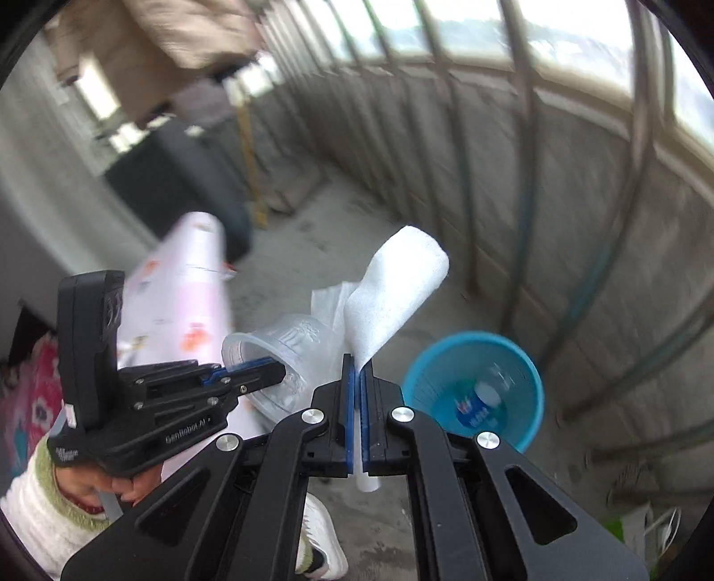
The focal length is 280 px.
[INFO] the blue bin located at (529,402) camera distance: 37 centimetres
[INFO] more distant of the pink patterned cloth located at (187,304) / point (130,187): point (130,187)
[INFO] point (302,231) z distance from camera: 123 centimetres
[INFO] viewer distance to point (265,89): 125 centimetres
